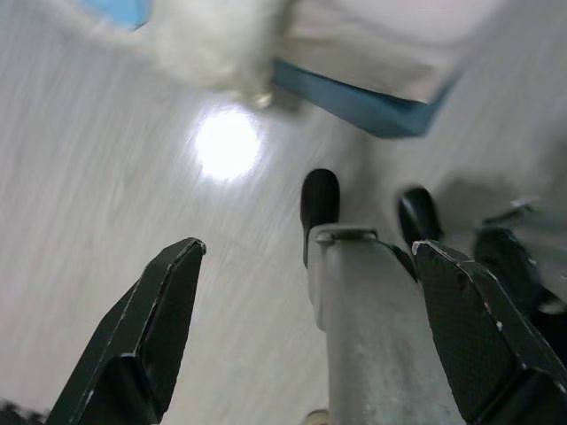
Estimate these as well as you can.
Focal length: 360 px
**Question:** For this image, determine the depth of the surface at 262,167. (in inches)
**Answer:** 25 in

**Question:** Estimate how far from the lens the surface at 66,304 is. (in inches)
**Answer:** 27 in

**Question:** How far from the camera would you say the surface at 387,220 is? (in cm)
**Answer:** 66 cm

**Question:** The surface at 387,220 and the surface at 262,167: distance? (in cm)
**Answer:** 25 cm

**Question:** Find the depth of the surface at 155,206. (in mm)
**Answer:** 649 mm

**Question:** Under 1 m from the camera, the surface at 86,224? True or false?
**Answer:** True

